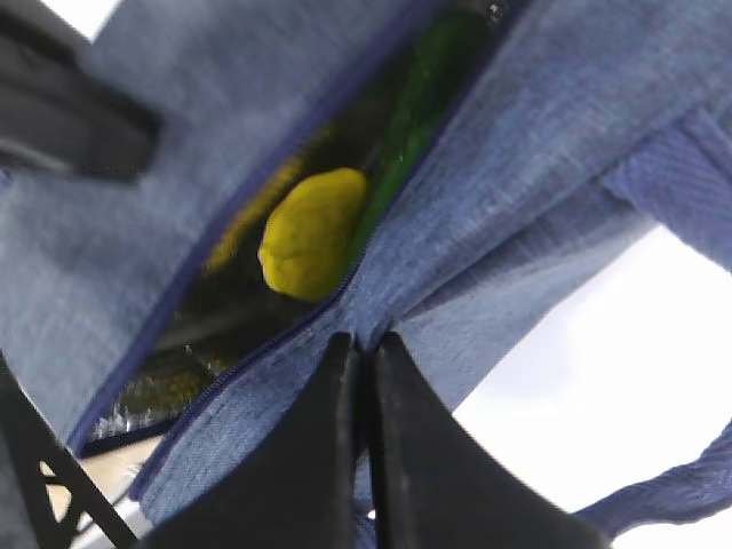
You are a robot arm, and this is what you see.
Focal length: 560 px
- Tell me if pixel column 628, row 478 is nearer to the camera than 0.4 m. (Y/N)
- Y
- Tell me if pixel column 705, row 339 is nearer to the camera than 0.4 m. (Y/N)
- Y
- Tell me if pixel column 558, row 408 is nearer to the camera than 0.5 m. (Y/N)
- Y
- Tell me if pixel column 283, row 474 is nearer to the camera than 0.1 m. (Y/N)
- Y
